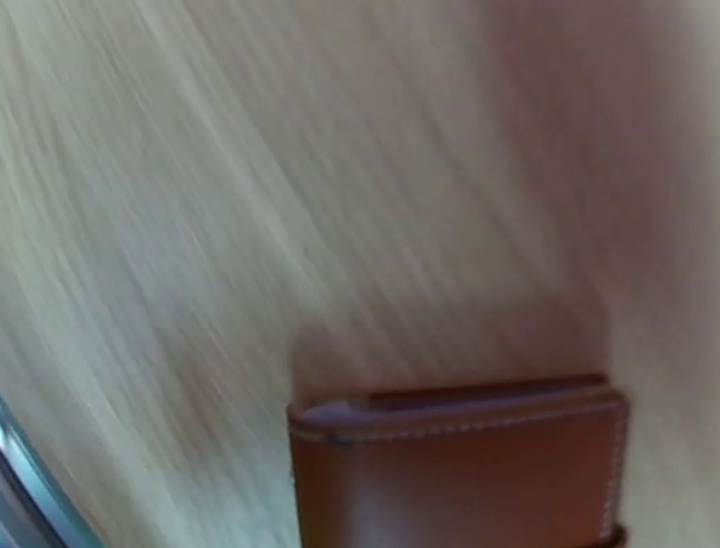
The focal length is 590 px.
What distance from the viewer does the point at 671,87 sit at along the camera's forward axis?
0.124 meters

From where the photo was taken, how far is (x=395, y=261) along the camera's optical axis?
126 millimetres

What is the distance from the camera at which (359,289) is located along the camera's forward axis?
4.96 inches

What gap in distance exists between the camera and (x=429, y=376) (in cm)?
13.0

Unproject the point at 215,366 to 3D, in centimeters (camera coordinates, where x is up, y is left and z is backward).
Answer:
(-2.0, 3.2, -12.6)

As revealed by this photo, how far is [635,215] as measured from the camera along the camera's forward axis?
128 millimetres

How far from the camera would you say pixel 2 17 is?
111 millimetres

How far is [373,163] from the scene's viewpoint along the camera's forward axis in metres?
0.123

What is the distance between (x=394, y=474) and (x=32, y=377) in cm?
8.8

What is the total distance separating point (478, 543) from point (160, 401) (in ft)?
0.252

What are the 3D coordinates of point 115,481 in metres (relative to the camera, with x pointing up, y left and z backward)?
(-0.050, 0.060, -0.128)

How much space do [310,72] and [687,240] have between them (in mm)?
98

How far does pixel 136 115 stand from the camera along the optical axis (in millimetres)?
118

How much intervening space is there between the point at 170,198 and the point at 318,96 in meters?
0.038

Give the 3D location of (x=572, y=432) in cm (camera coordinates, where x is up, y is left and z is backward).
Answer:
(-3.3, -4.4, -11.4)

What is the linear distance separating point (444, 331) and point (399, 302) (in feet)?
0.039

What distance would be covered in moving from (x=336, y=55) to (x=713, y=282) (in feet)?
0.354

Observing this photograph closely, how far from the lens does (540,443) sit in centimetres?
11.3
